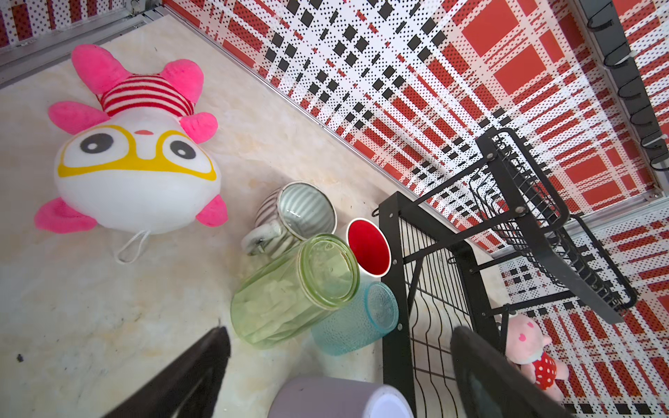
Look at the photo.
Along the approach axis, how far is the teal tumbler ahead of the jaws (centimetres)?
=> 11.6 centimetres
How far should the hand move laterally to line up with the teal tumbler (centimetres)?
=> right 3.1 centimetres
